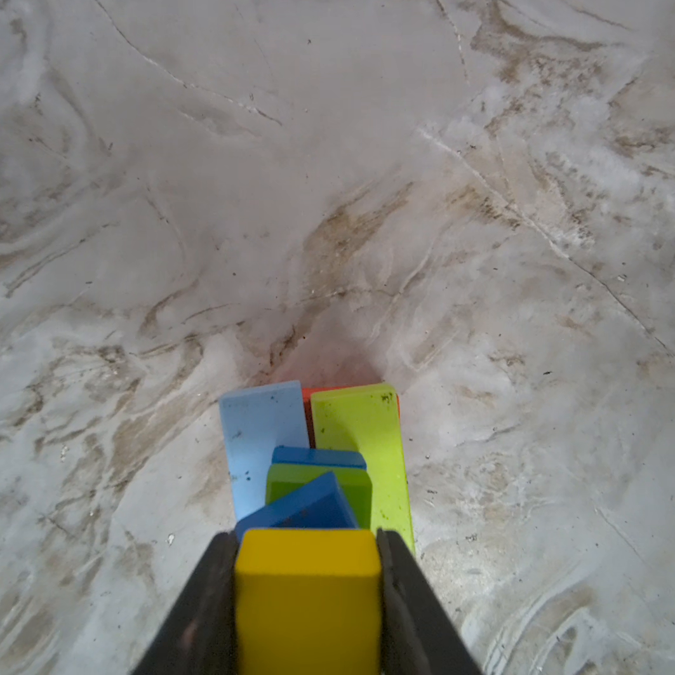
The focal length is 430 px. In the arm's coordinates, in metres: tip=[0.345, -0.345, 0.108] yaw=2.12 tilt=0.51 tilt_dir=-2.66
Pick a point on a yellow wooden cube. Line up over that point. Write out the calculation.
Yellow wooden cube: at (308, 595)
Spot straight below the gripper: (308, 565)
Gap right in the picture ~ -0.001 m
Gap up in the picture ~ 0.003 m
Picture right, in the arm's axes = (cos(yaw), sin(yaw)) = (cos(2.12), sin(2.12)) = (-0.522, 0.853)
Picture up, in the arm's axes = (-sin(yaw), cos(yaw)) = (-0.853, -0.522)
Move = gap right * picture right + gap up * picture up = -0.001 * (-0.522, 0.853) + 0.003 * (-0.853, -0.522) = (-0.002, -0.002) m
Goal = tip + move = (0.345, -0.345) + (-0.002, -0.002) = (0.343, -0.347) m
Length of the move = sqrt((-0.002)**2 + (-0.002)**2) = 0.003 m
Already lined up (within 0.02 m)? 0.003 < 0.02, so yes
